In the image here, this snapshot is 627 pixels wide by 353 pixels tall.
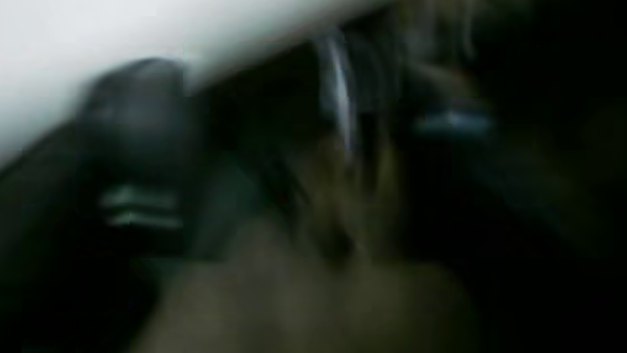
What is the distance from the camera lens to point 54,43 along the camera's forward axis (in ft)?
0.90

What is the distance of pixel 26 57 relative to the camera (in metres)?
0.27

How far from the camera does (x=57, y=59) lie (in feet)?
0.90

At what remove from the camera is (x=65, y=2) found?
0.937 feet
